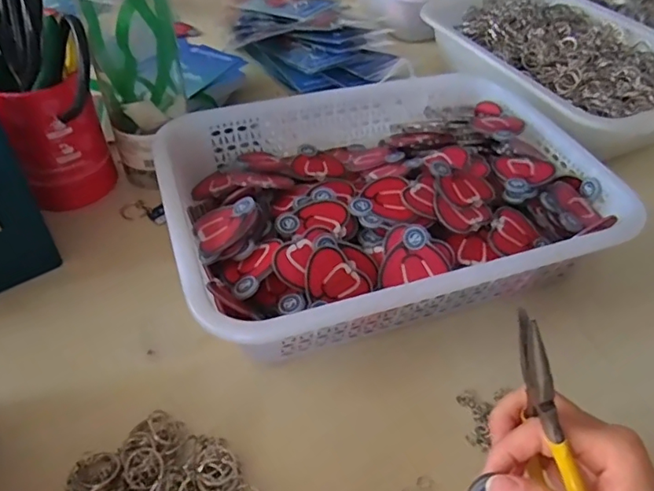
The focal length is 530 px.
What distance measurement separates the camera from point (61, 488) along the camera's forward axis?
0.334 m

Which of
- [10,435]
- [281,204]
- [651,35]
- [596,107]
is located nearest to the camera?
[10,435]

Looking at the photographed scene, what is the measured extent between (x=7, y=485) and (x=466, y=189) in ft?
1.224

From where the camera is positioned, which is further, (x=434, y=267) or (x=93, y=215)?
(x=93, y=215)

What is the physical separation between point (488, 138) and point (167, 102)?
0.302 meters

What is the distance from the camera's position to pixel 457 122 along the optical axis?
0.515 meters

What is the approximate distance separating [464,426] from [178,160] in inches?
13.00

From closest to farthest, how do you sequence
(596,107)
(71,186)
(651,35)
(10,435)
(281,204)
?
(10,435)
(281,204)
(71,186)
(596,107)
(651,35)

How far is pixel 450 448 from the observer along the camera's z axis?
1.166 ft

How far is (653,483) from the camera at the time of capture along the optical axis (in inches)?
9.42

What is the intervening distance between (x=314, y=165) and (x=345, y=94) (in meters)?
0.088

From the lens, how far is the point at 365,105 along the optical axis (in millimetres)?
539

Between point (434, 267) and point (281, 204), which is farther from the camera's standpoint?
point (281, 204)

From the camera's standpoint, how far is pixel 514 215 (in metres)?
0.418

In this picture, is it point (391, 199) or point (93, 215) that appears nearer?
point (391, 199)

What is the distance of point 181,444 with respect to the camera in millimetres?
346

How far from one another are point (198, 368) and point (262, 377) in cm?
4.8

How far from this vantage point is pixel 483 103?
0.552 metres

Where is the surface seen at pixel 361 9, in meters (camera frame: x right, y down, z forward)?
(0.056, -0.387, 0.873)

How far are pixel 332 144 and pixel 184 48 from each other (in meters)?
0.254

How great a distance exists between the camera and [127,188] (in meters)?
0.542

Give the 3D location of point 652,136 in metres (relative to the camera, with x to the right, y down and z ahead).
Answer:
(0.362, -0.121, 0.587)

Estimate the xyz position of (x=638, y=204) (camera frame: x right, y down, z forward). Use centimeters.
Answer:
(24.2, -3.1, 41.0)
